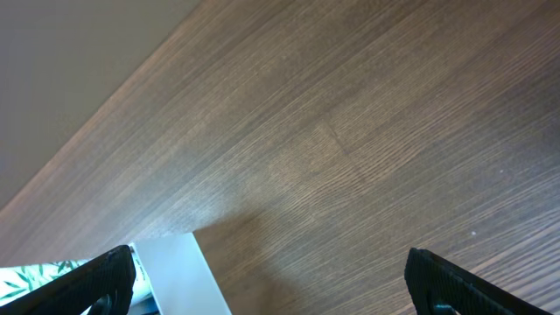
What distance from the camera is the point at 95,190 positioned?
1.593 ft

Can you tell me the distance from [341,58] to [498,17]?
0.168 m

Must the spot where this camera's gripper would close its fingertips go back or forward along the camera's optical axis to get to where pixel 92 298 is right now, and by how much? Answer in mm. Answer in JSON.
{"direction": "back", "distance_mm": 22}

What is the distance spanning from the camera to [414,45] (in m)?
0.329

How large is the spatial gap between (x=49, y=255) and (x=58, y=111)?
260 millimetres

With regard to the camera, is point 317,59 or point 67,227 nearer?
point 317,59

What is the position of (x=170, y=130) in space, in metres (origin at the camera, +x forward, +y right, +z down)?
(0.443, -0.167, -0.040)

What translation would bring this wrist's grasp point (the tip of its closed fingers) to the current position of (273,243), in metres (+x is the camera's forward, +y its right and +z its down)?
(0.263, -0.005, 0.075)

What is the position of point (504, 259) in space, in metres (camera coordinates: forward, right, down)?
(0.272, 0.220, 0.100)

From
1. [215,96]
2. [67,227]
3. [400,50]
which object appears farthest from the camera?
[67,227]

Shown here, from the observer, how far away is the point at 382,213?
0.317 metres

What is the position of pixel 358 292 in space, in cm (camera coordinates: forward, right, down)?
(31.5, 9.0, 15.2)

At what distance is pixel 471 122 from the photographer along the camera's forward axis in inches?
11.73

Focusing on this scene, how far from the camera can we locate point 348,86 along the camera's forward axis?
1.150 ft

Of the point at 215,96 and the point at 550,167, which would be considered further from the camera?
the point at 215,96

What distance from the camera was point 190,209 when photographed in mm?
409

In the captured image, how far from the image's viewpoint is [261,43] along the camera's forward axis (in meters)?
0.405

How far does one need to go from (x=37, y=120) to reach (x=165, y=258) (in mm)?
348

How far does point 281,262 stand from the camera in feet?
1.152

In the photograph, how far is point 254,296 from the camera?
0.358 meters

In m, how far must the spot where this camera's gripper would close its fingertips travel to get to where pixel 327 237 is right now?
0.255

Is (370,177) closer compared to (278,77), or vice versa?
(370,177)

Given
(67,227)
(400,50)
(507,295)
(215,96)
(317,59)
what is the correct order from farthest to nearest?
(67,227)
(215,96)
(317,59)
(400,50)
(507,295)

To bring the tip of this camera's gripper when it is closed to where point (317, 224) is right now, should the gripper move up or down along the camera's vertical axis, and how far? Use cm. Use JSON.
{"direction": "down", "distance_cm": 4.7}

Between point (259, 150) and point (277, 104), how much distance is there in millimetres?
67

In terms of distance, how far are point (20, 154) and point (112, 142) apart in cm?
17.2

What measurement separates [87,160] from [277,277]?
0.400 meters
